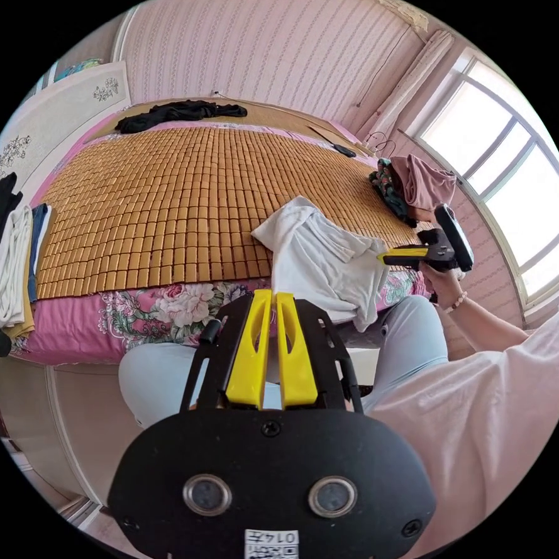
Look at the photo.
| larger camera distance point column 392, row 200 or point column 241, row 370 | point column 392, row 200 |
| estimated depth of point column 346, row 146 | 45.2 inches |
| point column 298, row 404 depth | 2.3 inches |
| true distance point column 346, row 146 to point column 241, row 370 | 65.1 inches |
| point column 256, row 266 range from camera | 15.3 inches |
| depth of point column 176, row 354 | 10.4 inches |
